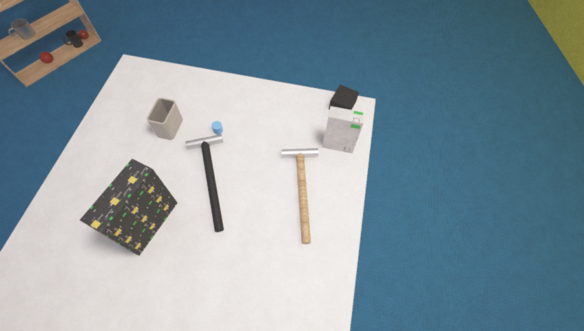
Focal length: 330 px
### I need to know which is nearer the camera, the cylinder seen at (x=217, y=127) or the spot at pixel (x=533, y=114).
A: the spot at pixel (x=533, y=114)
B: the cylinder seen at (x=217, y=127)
B

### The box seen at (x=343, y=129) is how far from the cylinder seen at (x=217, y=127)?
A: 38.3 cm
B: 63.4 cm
A

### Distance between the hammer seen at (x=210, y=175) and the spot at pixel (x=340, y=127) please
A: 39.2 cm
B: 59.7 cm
A

